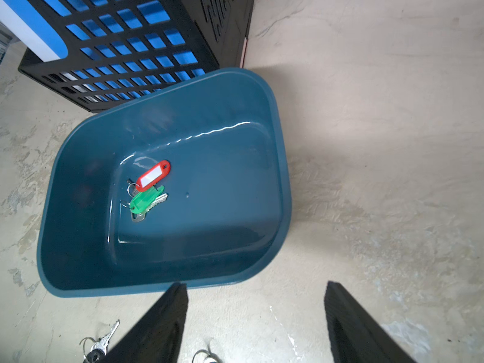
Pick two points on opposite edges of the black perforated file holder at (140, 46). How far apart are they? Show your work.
True size ≈ 27.6 cm
Opposite edges: (23, 56), (242, 56)
Size in pixels = 242 - 23 = 219 px
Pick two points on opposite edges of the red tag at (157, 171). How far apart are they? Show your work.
True size ≈ 5.0 cm
Opposite edges: (136, 188), (169, 163)
Size in pixels = √((169 - 136)² + (188 - 163)²) = 41 px
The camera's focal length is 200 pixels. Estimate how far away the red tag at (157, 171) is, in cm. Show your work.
Distance = focal length · true size / size in pixels = 200 · 5.0 / 41 = 24.4 cm
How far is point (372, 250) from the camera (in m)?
0.17
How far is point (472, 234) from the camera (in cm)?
15.7
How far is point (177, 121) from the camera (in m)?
0.23
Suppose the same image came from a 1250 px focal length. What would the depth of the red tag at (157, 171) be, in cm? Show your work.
Distance = focal length · true size / size in pixels = 1250 · 5.0 / 41 = 152.4 cm
